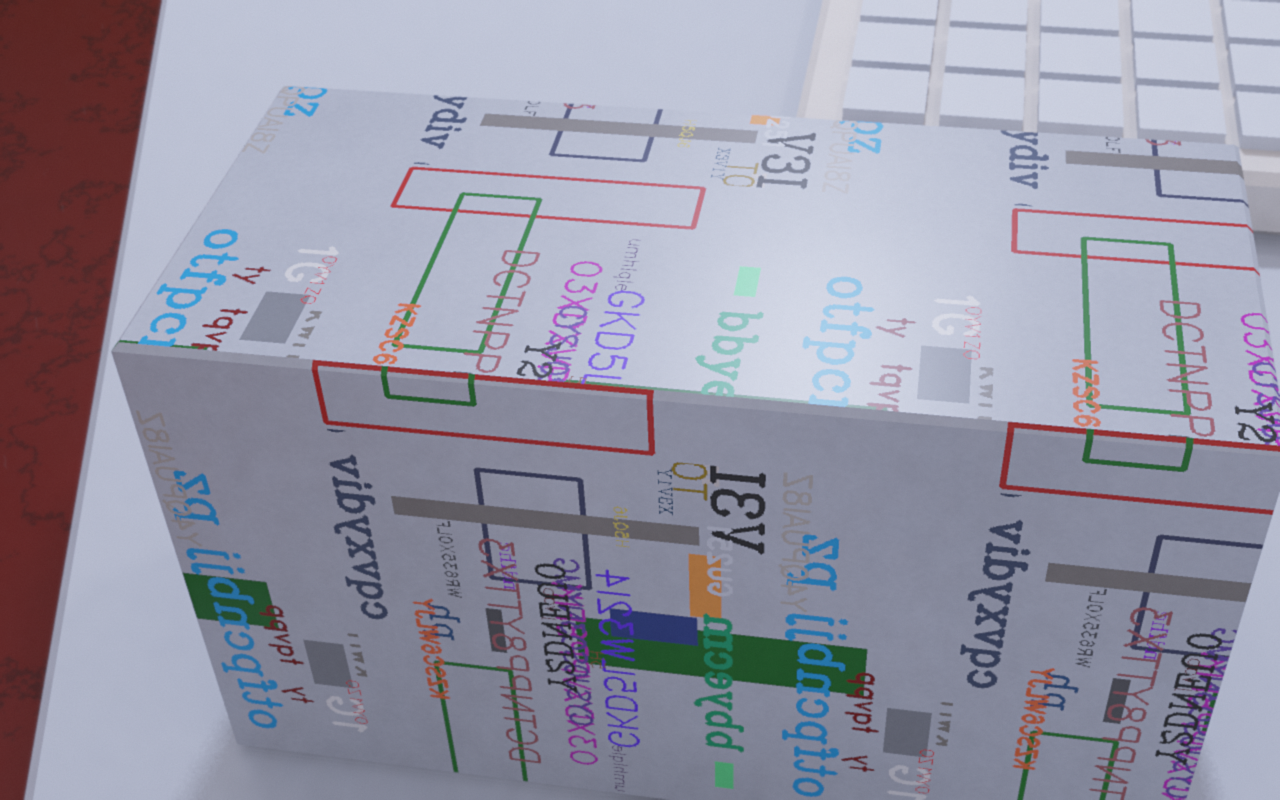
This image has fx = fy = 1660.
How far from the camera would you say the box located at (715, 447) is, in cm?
Looks like 18.2 centimetres.
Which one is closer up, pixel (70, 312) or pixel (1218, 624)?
Pixel (1218, 624) is the nearer one.
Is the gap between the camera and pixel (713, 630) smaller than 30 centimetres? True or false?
True.
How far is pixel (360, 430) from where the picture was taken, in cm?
That's 19.0 centimetres.
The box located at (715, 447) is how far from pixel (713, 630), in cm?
Approximately 3.0 centimetres.
